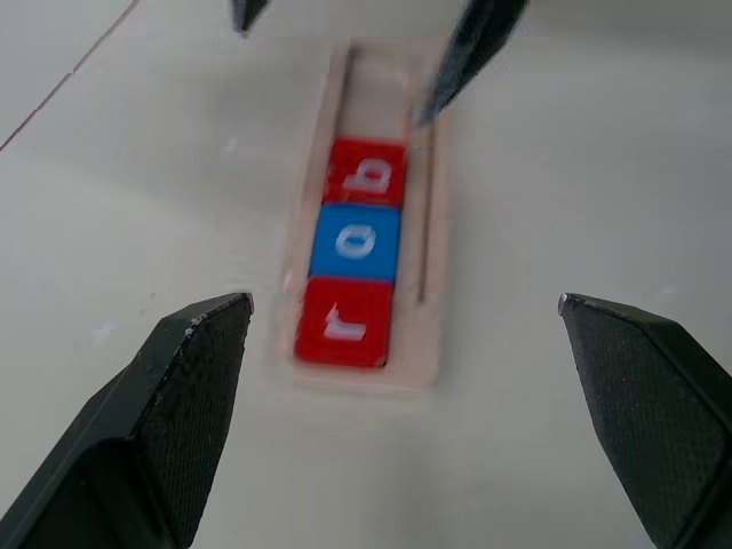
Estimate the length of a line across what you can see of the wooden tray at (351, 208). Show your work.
Physical size ≈ 6.1 cm
Edges: (299, 205), (449, 216)
Size in the image = √((449 - 299)² + (216 - 205)²) = 150 px
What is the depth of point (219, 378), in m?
0.08
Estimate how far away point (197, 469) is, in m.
0.07
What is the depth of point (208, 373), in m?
0.08
